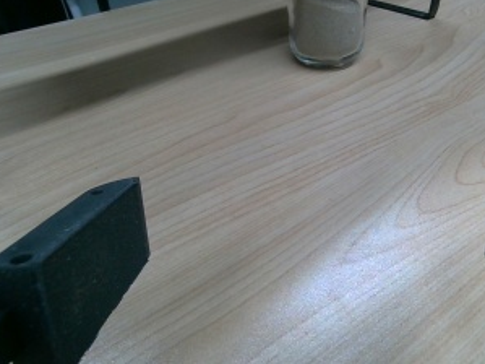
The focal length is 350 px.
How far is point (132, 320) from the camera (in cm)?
11.4
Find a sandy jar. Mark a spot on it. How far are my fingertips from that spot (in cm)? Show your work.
Where the fingertips would meet: pixel (310, 192), depth ≈ 11.4 cm
Sandy jar: pixel (328, 23), depth ≈ 22.7 cm
Forward = object depth − fingertip depth = 22.7 − 11.4 = 11.3 cm
Right of the fingertips ≈ 2.1 cm
Down from the fingertips ≈ -10.1 cm
Total distance = √(forward² + right² + down²) = √(11.3² + 2.1² + (-10.1)²) = 15.3 cm
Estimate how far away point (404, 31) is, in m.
0.29
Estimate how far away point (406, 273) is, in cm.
12.3
